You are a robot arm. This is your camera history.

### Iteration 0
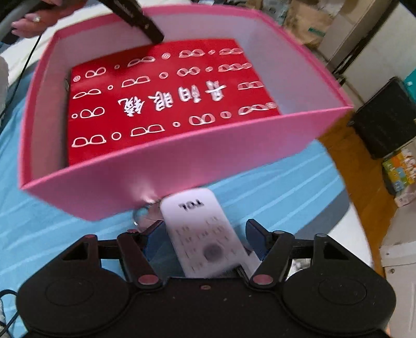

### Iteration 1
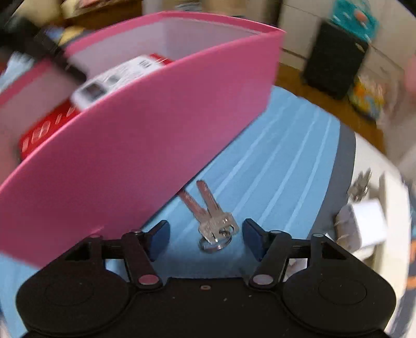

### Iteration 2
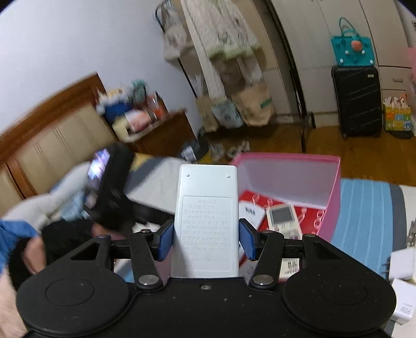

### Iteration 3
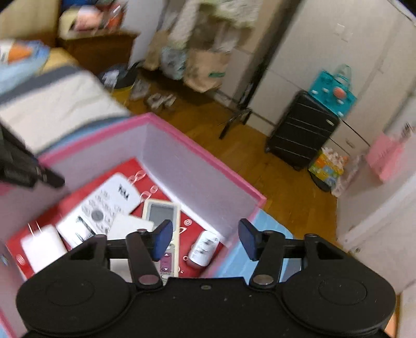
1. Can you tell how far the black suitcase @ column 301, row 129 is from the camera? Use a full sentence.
In camera coordinates, the black suitcase @ column 301, row 129 has a depth of 118.0 cm.
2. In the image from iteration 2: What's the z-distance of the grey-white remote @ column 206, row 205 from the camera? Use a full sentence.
The grey-white remote @ column 206, row 205 has a depth from the camera of 13.0 cm.
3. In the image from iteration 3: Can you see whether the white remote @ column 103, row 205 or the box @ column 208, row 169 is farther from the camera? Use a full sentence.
When the white remote @ column 103, row 205 and the box @ column 208, row 169 are compared by camera distance, the farther is the box.
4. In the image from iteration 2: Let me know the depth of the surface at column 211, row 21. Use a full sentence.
Relative to the camera, the surface at column 211, row 21 sits at a depth of 95.7 cm.
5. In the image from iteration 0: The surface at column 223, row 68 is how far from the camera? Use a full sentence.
The range from the camera to the surface at column 223, row 68 is 22.5 cm.
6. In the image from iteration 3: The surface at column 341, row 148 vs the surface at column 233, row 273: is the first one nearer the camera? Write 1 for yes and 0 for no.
0
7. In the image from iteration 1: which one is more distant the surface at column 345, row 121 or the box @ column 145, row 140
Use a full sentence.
From the camera's viewpoint, the farther of the surface at column 345, row 121 and the box @ column 145, row 140 is the surface at column 345, row 121.
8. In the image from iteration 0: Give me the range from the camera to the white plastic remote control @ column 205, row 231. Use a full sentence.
The z-distance from the camera to the white plastic remote control @ column 205, row 231 is 16.0 cm.
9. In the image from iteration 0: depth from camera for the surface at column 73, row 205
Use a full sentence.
The estimated depth of the surface at column 73, row 205 from the camera is 11.6 cm.
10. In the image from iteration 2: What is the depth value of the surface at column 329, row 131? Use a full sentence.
By my estimate, the surface at column 329, row 131 is 128.9 cm from the camera.
